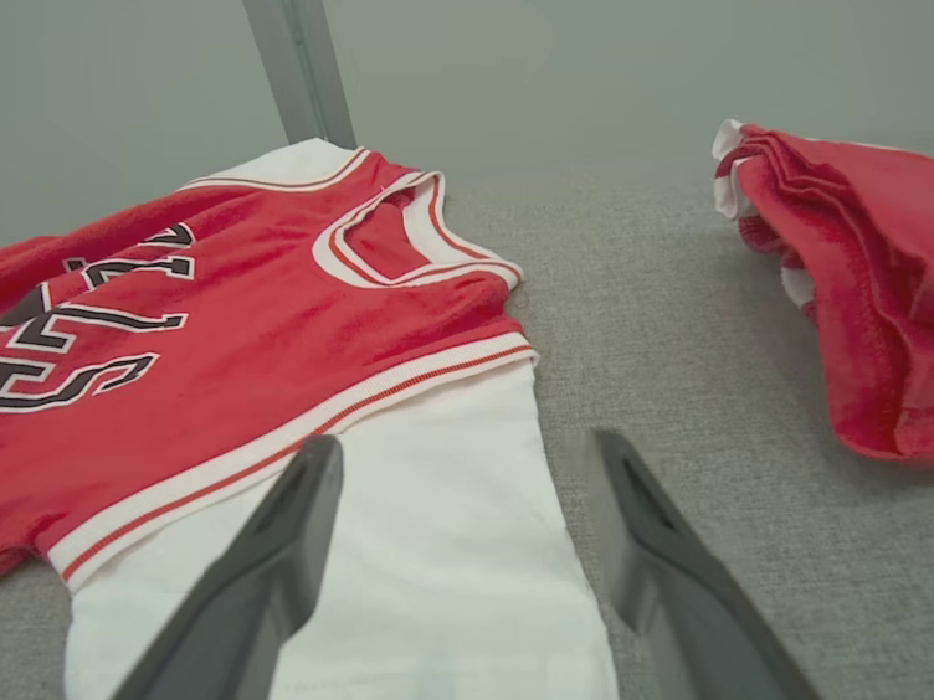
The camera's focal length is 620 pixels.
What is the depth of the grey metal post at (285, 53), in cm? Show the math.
Physical size ≈ 7.4 cm
Opposite edges: (261, 60), (331, 43)
Size in the image = √((331 - 261)² + (60 - 43)²) = 72 px
Depth = focal length × physical size / size in the image = 620 × 7.4 / 72 = 63.7 cm
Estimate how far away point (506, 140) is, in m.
0.673
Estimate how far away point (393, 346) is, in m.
0.233
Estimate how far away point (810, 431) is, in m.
0.187
